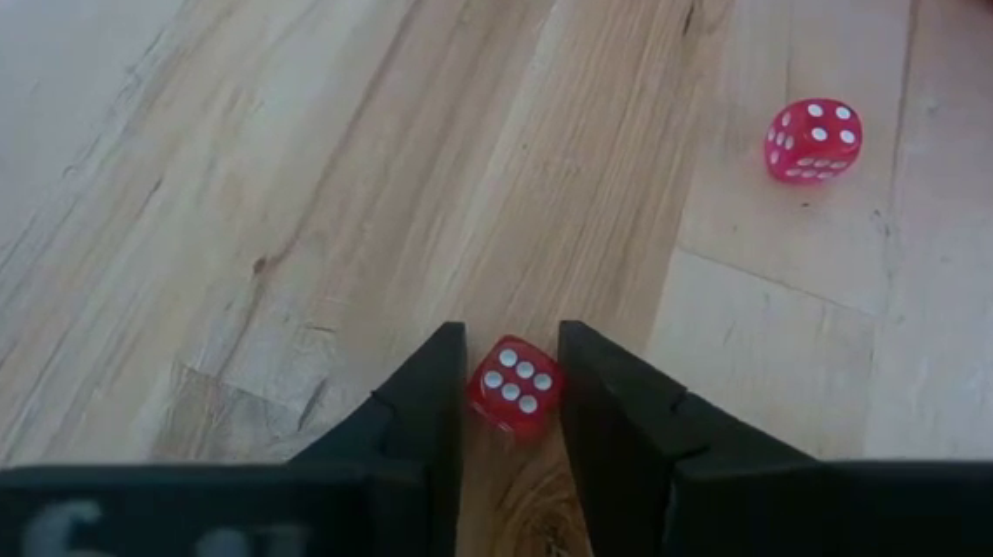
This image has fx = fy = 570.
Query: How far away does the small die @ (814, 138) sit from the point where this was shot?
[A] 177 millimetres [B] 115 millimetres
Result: B
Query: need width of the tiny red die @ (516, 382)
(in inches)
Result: 0.6 inches
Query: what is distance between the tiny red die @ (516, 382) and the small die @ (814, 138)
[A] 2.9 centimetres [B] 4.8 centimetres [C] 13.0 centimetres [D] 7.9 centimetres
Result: D
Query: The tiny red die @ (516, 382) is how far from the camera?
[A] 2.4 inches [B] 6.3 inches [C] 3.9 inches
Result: C
